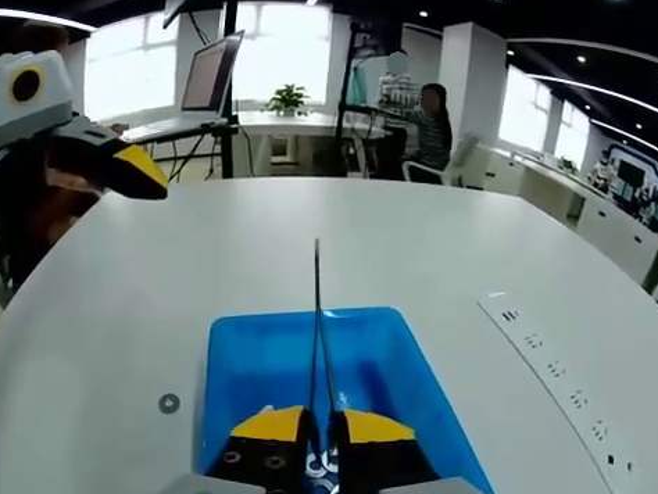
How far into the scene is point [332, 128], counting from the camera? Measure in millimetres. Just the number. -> 1936
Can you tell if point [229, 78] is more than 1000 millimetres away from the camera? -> no
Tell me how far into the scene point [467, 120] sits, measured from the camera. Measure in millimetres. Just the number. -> 3319
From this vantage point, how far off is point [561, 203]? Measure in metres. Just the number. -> 2.366
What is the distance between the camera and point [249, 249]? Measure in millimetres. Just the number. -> 345
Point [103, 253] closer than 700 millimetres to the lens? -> yes
